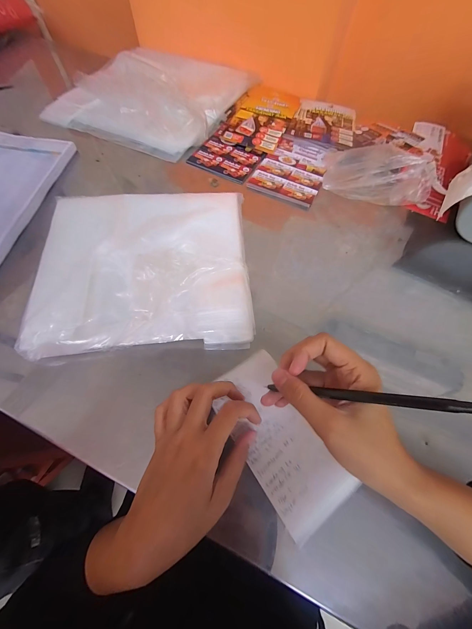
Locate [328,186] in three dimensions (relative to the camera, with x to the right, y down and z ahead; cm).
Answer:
(14.8, -20.4, 38.2)

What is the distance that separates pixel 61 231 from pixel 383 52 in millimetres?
713

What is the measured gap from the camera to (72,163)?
403 mm

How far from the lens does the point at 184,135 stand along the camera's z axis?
0.416m

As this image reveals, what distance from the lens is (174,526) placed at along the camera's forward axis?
0.175 metres

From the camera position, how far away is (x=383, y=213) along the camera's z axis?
1.300 ft

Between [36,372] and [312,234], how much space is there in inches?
24.49

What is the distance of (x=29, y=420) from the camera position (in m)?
0.554

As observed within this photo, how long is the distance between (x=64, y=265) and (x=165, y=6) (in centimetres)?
72.0

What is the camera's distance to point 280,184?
39.1 cm

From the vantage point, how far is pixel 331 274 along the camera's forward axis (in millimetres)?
323

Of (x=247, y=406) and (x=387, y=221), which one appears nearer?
(x=247, y=406)

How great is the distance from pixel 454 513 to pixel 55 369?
0.694 m

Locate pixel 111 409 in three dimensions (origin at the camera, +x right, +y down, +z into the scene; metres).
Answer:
(-0.376, 0.287, 0.723)

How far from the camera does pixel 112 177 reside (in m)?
0.391

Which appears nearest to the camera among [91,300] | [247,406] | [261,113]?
[247,406]

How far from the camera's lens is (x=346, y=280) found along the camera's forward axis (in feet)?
1.041

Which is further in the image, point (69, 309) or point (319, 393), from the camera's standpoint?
point (69, 309)

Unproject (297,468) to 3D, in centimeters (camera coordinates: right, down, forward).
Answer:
(5.5, 13.6, 21.1)

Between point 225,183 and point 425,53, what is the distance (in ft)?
1.641

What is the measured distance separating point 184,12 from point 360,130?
0.541 m

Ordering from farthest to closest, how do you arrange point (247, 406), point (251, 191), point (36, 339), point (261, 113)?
1. point (261, 113)
2. point (251, 191)
3. point (36, 339)
4. point (247, 406)

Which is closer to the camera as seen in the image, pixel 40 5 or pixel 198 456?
pixel 198 456
